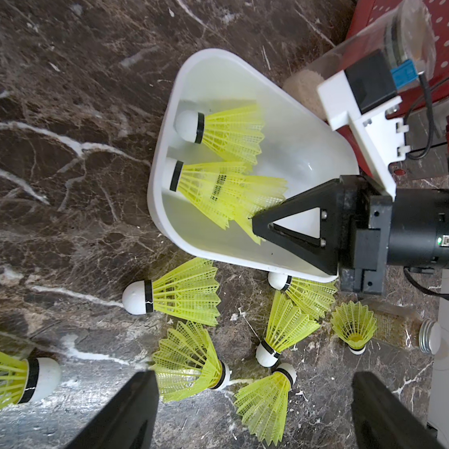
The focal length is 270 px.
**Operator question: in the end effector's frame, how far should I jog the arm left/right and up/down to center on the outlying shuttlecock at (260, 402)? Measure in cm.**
1 to the right; 21 down

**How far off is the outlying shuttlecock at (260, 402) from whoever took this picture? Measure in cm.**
31

